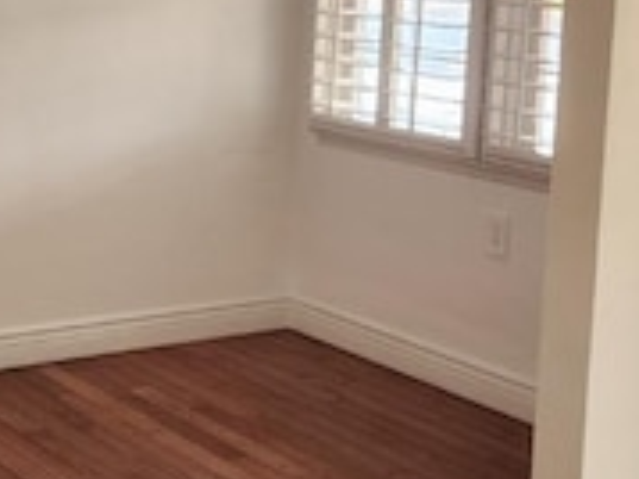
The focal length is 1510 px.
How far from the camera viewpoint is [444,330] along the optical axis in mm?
5240

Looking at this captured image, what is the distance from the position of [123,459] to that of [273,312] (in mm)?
1534

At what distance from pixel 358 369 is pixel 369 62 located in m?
1.07

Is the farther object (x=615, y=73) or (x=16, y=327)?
(x=16, y=327)

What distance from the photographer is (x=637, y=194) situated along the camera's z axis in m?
3.10

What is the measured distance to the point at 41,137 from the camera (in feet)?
16.5

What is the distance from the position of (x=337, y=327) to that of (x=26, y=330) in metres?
1.17

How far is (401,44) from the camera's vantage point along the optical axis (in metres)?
5.20

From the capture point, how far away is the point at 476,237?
16.6 feet

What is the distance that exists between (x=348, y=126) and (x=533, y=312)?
1.02 meters

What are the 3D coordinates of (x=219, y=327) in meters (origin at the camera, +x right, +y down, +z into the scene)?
(-0.38, 0.33, 5.68)

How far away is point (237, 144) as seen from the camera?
5604mm

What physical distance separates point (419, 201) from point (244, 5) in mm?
970

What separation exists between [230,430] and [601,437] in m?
1.76

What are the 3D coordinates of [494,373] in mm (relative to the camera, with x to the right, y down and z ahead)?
(545, 425, 5067)

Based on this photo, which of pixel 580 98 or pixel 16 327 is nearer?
pixel 580 98

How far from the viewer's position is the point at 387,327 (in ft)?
17.9

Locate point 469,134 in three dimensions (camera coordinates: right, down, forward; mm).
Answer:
(467, -339, 4969)

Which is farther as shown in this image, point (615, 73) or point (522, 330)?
point (522, 330)

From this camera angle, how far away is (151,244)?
544 cm

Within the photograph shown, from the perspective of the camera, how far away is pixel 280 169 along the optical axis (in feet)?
18.8
